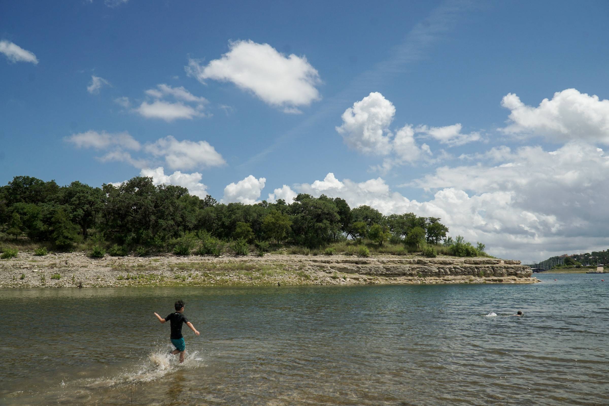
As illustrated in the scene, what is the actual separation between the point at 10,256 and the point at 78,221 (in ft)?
60.1

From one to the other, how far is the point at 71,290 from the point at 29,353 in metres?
29.4

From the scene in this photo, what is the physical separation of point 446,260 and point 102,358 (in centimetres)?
6286

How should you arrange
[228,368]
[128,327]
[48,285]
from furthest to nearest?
[48,285], [128,327], [228,368]

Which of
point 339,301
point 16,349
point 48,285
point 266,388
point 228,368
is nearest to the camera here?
point 266,388

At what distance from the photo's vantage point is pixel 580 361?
489 inches

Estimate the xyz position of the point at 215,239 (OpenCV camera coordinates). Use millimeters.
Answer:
(-16015, 6511, 64625)

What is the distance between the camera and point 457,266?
64625 mm

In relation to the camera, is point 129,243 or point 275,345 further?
point 129,243

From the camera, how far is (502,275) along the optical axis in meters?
67.4

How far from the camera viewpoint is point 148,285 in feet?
144

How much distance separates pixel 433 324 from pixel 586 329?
7.47 meters

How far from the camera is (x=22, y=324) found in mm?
18828

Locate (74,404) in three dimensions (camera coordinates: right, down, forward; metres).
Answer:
(-5.56, 4.88, 8.70)

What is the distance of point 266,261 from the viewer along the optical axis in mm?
56000

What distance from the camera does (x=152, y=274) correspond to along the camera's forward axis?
46469mm

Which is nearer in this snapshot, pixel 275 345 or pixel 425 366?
pixel 425 366

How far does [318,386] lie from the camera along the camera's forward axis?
9953 millimetres

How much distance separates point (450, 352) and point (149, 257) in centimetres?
5129

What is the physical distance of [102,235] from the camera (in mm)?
61562

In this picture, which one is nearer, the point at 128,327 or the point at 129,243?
the point at 128,327

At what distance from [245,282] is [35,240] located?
4084 centimetres

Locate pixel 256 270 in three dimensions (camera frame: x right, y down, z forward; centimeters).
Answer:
(-684, 968, 5156)
